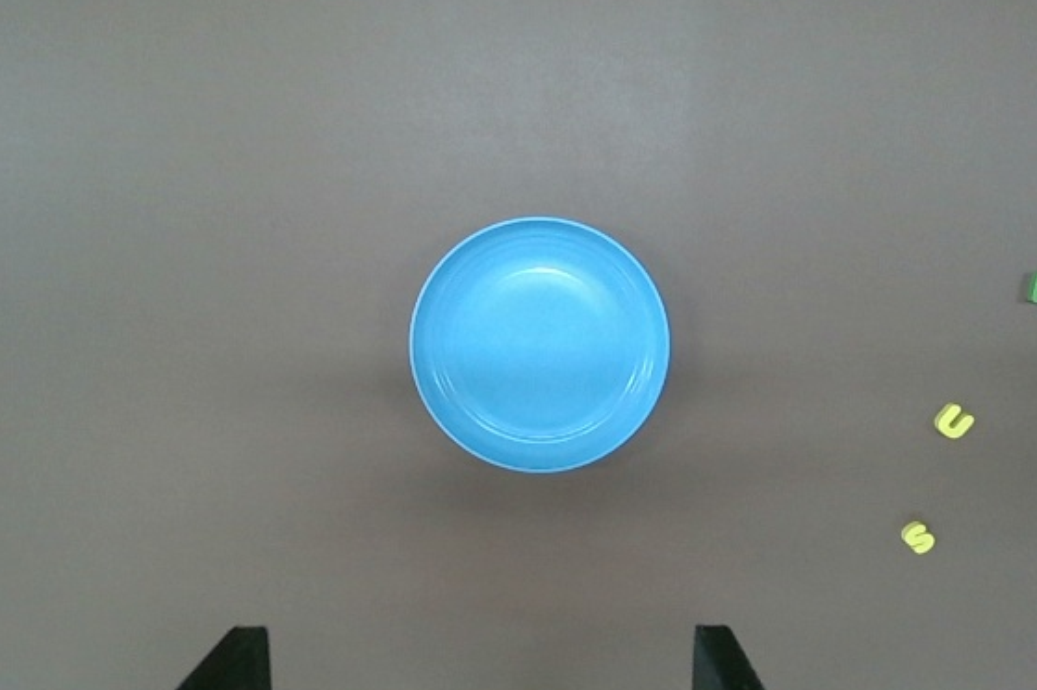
From the image, the width of the empty blue plate is estimated at 19.9 cm.
From the viewpoint of this photo, the empty blue plate is 56.6 cm away.
